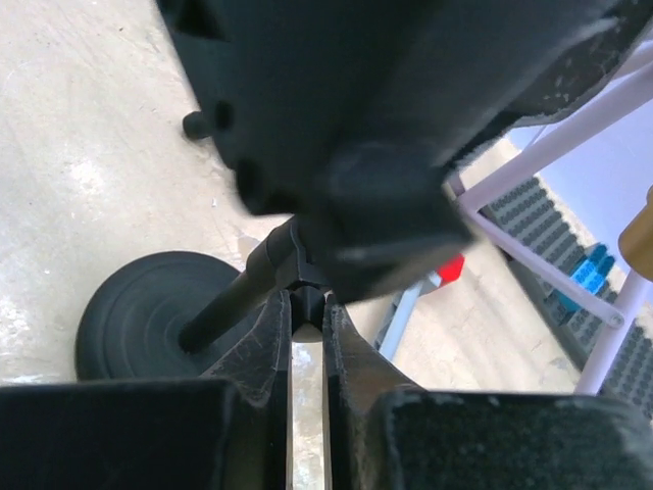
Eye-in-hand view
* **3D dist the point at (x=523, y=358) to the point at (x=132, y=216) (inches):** 14
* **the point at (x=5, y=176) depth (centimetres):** 25
